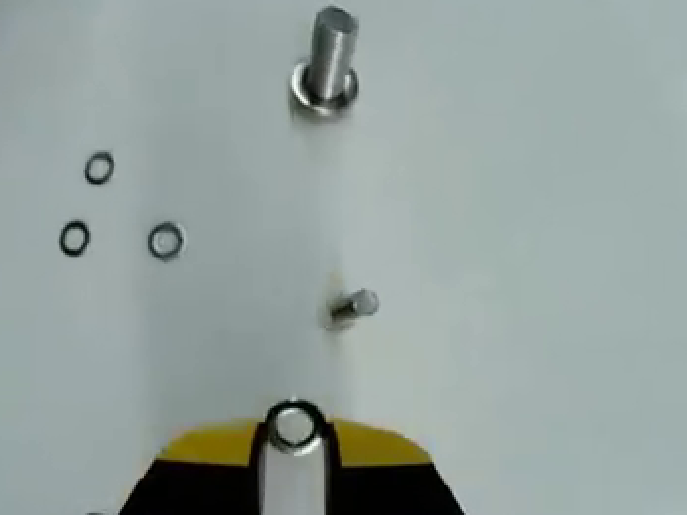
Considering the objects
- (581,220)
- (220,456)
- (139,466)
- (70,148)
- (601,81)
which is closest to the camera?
(220,456)

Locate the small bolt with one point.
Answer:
(356, 306)

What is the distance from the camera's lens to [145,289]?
7.36 inches

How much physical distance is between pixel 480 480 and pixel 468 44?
0.26m

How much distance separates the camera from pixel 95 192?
192 mm

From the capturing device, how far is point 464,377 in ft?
0.66

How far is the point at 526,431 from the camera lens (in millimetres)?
202

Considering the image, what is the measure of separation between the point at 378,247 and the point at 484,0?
0.693ft

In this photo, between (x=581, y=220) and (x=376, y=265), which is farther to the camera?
(x=581, y=220)

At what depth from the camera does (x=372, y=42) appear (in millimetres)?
233

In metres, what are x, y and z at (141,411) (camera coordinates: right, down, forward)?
(-0.095, 0.076, 0.176)

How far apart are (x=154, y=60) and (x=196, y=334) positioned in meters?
0.16

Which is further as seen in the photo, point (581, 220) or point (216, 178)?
point (581, 220)

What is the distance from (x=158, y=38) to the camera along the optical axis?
0.21 metres

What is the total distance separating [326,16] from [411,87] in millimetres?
89

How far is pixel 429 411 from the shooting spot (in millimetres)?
197

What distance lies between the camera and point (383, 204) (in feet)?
0.70

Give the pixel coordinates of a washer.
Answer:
(297, 429)

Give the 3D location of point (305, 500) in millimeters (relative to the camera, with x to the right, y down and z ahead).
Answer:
(-15, 119, 180)
